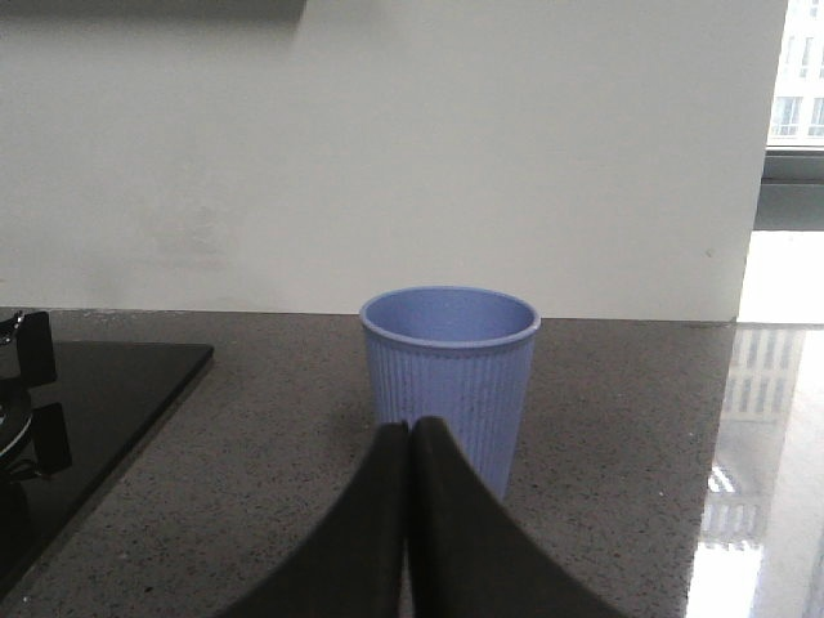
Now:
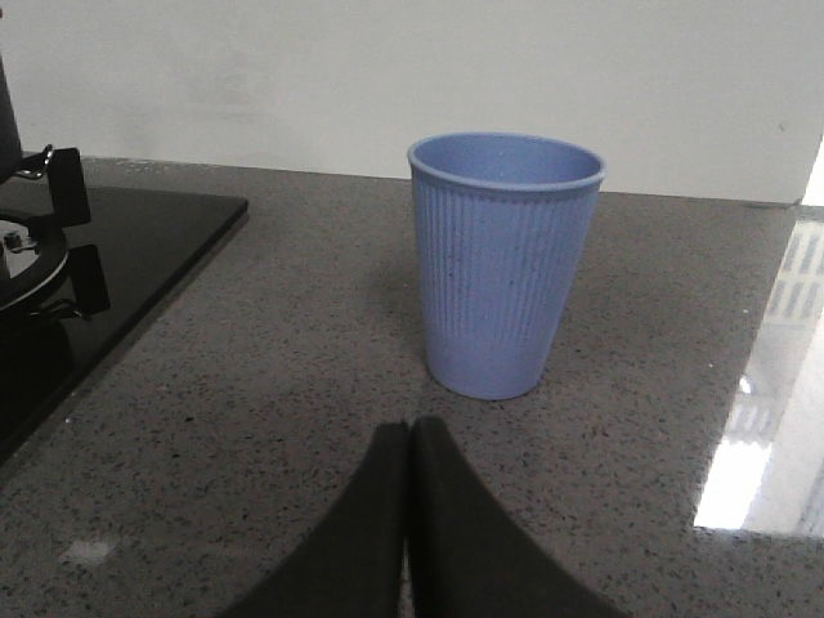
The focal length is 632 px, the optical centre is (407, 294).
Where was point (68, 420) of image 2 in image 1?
[26, 598]
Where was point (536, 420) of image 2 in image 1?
hidden
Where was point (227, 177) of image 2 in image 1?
[193, 322]
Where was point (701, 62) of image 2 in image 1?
[627, 201]
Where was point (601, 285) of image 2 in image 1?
[555, 414]
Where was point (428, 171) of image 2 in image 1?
[377, 331]
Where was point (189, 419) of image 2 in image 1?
[149, 589]
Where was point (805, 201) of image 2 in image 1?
[740, 318]
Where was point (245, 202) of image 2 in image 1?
[210, 349]
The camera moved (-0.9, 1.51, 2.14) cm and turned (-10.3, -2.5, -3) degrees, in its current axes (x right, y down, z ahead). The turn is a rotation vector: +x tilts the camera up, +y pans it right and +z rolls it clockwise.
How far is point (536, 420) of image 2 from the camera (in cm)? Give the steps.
In image 1: hidden, so can't triangulate
Estimated depth ≈ 27.9 cm
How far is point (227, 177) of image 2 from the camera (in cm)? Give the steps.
In image 1: (193, 322)
Lens distortion: small
Without the rotation = (193, 322) rotated by (10.3, 2.5, 3) degrees = (223, 198)
Shift in y = 198 - 177 = 21 px
Pixels from centre = 198 - 294 = -96 px
Depth = (focal length × move down - pixels from centre × move ahead) / shift = (632 × 1.51 - (-96) × 2.14) / 21 = (954.32 - (-205.44)) / 21 = 1159.76 / 21 = 55.2 cm
